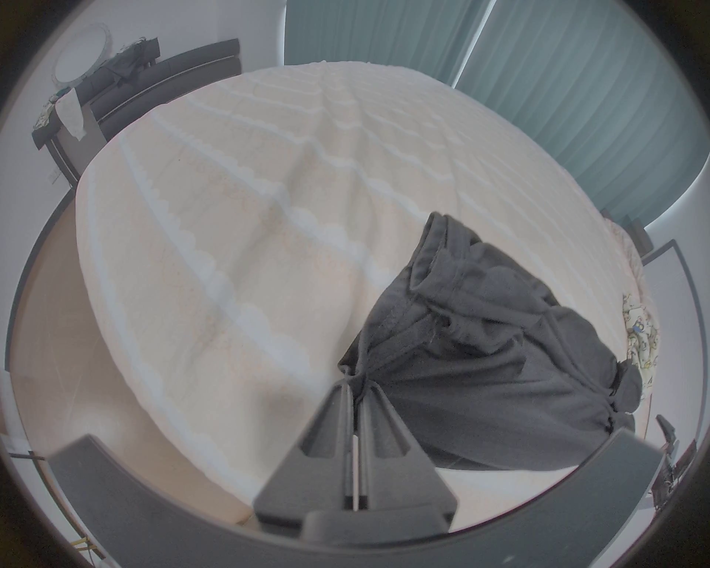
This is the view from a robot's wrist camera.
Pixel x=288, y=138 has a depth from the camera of 18 centimetres.
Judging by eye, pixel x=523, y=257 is 17 centimetres from the camera.
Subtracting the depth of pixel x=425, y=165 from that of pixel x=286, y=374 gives -10 centimetres.
